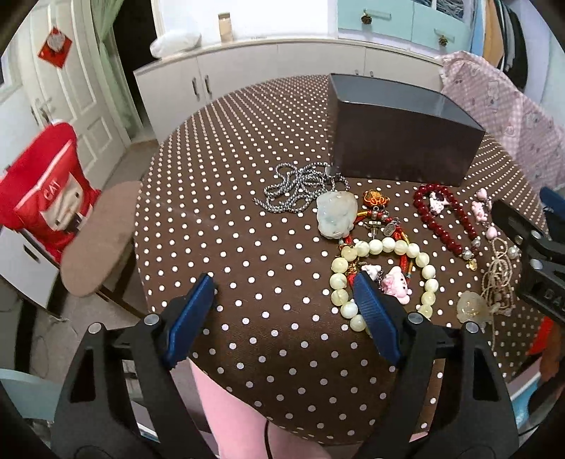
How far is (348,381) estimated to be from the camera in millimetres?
85

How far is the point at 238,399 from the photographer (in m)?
0.08

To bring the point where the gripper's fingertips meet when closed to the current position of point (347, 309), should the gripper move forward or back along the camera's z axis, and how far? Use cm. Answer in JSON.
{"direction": "back", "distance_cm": 2.3}

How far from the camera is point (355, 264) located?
12.7 cm

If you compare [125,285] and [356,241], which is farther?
[125,285]

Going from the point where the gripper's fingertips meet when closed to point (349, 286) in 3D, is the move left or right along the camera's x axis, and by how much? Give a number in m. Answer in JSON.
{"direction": "right", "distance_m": 0.039}

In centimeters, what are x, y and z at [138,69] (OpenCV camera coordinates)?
(-143.8, -148.4, 141.6)

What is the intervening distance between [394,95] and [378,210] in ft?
0.48

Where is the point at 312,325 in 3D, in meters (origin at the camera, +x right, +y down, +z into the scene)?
(0.015, 0.058, 0.107)

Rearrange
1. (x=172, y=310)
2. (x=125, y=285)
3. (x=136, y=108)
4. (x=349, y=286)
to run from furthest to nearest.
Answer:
(x=136, y=108), (x=125, y=285), (x=349, y=286), (x=172, y=310)

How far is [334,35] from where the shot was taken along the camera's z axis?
2.411 feet

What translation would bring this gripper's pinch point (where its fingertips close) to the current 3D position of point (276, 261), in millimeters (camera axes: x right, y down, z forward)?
(-4, -8, 3)

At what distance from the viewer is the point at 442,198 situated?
0.15 m

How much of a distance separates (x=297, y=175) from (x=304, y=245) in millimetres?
69

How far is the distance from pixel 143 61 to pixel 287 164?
230.7 cm

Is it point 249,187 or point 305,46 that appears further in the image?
point 305,46

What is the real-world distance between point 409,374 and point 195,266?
0.428 feet

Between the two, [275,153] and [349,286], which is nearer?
[349,286]

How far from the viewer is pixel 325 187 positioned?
0.569 feet

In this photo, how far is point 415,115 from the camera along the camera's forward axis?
12.4 centimetres

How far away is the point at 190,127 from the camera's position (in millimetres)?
266

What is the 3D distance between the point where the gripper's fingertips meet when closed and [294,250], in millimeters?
18

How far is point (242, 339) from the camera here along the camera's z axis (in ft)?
0.34

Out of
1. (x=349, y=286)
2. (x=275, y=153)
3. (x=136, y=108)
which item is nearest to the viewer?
(x=349, y=286)

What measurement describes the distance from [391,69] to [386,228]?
96.9cm

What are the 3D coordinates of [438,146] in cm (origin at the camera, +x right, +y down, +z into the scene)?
(12.7, -5.9, 14.0)

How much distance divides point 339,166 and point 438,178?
0.10 metres
